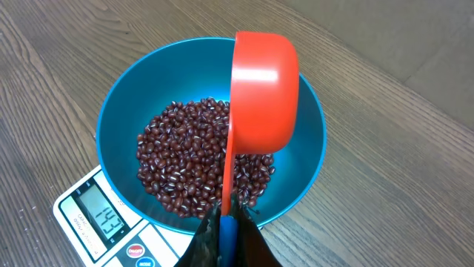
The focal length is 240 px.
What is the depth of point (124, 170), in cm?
18.3
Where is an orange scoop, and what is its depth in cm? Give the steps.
Position in the image: (265, 73)
Endpoints: (229, 123), (293, 128)
Size in pixels = sqrt((293 - 229)**2 + (128 - 123)**2) = 64 px
True size ~ 2.9 cm
Depth = focal length * true size / size in pixels = 240 * 2.9 / 64 = 10.9 cm
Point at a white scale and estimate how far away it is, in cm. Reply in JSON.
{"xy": [115, 239], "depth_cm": 21.1}
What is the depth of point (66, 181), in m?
0.249
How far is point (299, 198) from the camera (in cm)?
15.2
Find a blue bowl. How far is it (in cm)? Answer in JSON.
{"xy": [181, 73], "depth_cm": 23.4}
